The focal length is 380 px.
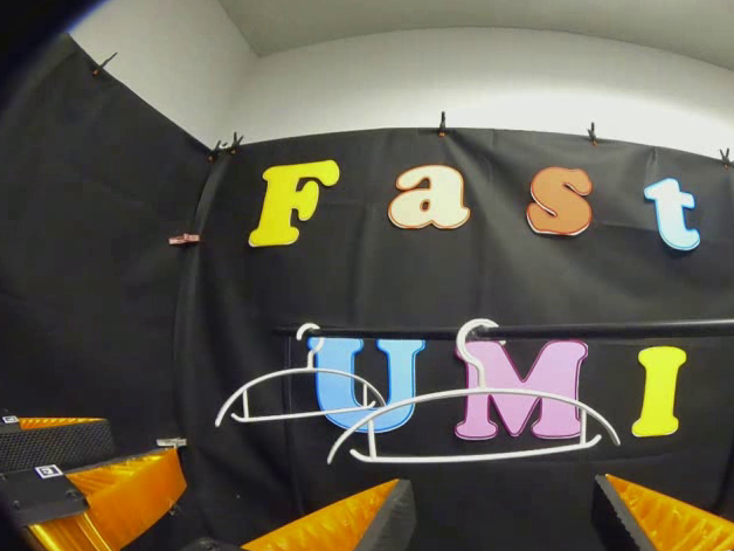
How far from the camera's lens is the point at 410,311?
0.967 meters

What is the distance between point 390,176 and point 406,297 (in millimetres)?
432

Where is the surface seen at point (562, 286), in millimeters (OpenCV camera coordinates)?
(514, 25, 888)

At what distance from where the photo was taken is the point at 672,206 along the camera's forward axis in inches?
34.49

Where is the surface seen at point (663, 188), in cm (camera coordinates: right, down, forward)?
(91.9, -36.1, 90.1)

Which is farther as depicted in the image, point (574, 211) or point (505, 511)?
point (574, 211)

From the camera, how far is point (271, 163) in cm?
122.0

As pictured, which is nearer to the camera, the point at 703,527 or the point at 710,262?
the point at 703,527

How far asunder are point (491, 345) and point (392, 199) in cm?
55.4

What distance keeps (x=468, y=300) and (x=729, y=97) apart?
7.088 feet

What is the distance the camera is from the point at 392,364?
933mm

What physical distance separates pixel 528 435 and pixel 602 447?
21.4 centimetres

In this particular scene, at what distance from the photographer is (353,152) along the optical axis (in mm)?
1168

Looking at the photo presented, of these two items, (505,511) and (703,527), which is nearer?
(703,527)

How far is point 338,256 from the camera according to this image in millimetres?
1065

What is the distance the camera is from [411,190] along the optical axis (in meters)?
1.083

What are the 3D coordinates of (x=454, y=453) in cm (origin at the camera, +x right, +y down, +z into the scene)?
(19.5, 51.3, 83.5)

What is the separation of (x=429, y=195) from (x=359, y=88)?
96.1 cm

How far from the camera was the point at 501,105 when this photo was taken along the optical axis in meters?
1.413

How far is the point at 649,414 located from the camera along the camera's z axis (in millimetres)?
707

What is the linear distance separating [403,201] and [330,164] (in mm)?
298
